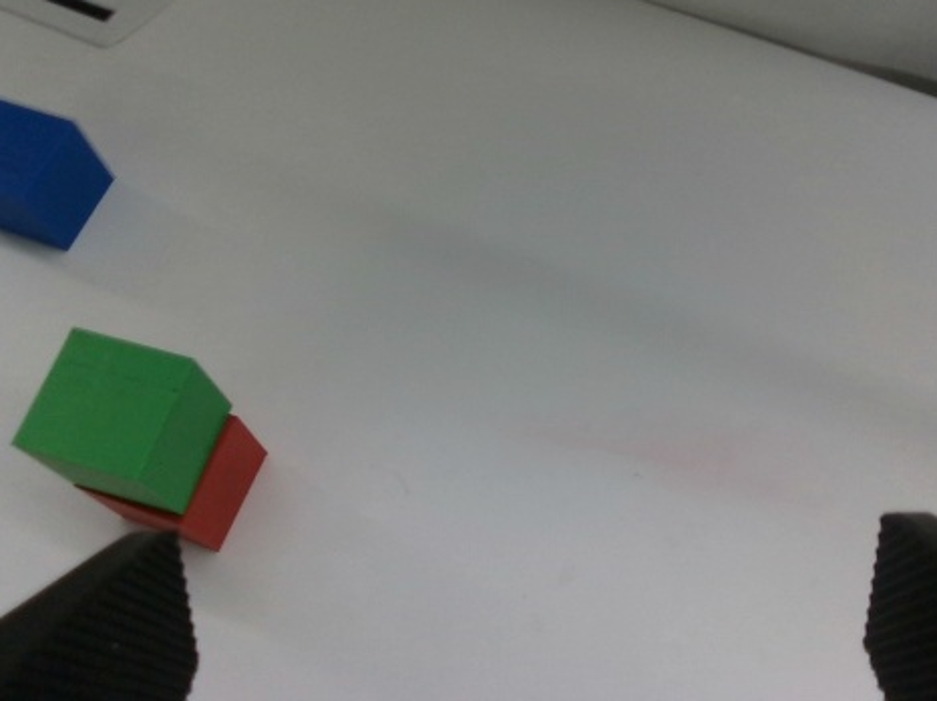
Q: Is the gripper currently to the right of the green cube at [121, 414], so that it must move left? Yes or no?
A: Yes
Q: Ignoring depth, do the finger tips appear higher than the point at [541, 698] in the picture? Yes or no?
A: Yes
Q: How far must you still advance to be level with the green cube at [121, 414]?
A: Roughly 19.4 cm
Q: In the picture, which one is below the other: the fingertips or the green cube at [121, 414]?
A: The fingertips
